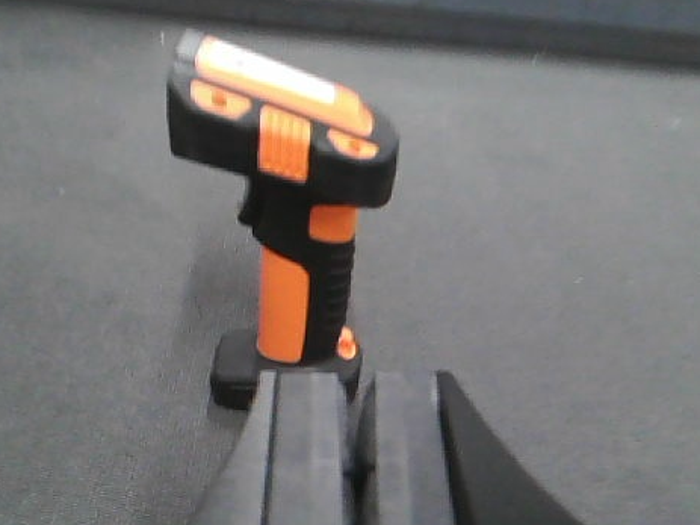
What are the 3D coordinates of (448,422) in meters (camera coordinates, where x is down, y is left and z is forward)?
(0.022, -0.013, 0.102)

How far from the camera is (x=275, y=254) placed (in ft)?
1.144

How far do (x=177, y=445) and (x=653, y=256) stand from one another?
370 mm

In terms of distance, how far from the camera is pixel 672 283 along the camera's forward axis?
1.718 ft

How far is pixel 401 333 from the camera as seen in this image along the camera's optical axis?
45.4 centimetres

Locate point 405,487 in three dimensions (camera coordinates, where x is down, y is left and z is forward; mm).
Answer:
(27, -7, 92)

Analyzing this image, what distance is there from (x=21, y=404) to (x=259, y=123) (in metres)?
0.197

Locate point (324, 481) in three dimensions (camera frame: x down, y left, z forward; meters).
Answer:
(0.026, 0.003, 0.092)

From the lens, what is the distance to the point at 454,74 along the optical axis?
0.819m

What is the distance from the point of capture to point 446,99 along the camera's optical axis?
0.757 metres

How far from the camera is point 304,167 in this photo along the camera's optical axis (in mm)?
300

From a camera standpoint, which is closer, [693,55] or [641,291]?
[641,291]

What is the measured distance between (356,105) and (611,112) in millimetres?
526

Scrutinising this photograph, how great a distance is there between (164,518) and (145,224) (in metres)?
0.236

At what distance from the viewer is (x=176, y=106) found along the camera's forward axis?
0.932 feet

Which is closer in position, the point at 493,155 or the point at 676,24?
the point at 493,155

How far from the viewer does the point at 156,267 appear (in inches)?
18.82

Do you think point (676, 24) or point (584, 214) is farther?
point (676, 24)

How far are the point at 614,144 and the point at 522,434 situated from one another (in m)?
0.403

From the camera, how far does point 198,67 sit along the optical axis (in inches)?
11.62

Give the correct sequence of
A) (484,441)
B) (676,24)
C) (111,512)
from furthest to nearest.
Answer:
(676,24)
(111,512)
(484,441)

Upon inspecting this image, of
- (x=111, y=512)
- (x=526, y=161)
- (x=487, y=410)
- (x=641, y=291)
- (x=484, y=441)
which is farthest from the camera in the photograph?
(x=526, y=161)

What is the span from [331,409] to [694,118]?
2.541 ft
